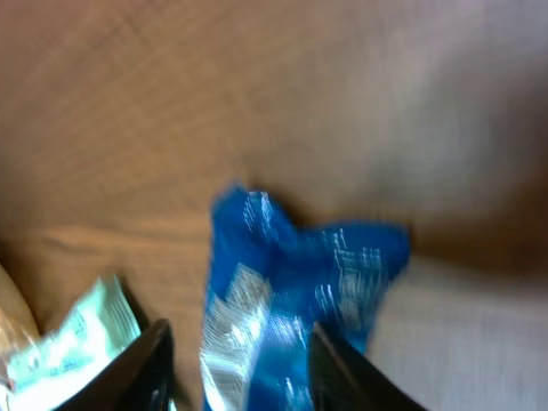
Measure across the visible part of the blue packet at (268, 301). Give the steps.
Physical size ≈ 5.0 cm
Edges: (207, 296), (374, 311)
Size in the image = √((374 - 207)² + (311 - 296)²) = 168 px
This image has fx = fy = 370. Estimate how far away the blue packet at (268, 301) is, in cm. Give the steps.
Distance from the camera = focal length × physical size / size in the image = 370 × 5.0 / 168 = 11.0 cm
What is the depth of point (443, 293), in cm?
10.8
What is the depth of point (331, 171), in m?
0.119
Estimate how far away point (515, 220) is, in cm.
9.4
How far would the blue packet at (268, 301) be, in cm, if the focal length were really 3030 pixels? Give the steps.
Distance from the camera = focal length × physical size / size in the image = 3030 × 5.0 / 168 = 90.2 cm
